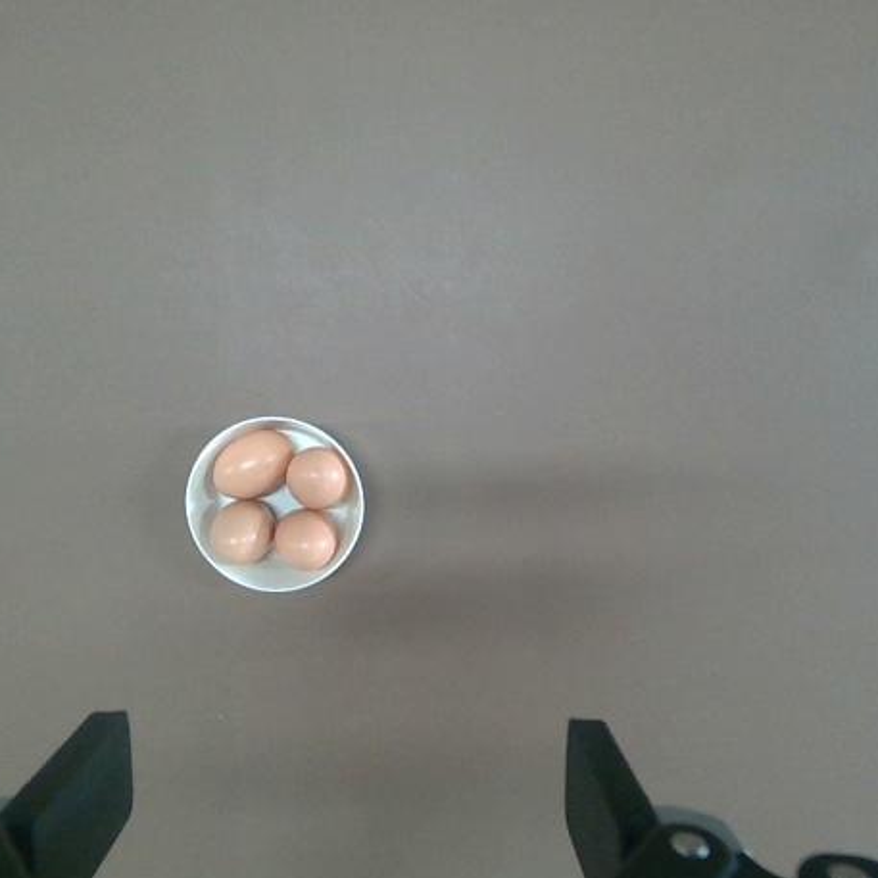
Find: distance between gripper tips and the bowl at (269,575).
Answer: 0.361 m.
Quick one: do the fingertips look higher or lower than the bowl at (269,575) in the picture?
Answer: Lower.
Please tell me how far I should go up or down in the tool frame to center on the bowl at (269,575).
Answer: Down: 0.058 m.
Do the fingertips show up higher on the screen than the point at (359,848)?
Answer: Yes.
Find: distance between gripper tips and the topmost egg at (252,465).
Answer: 0.357 m.
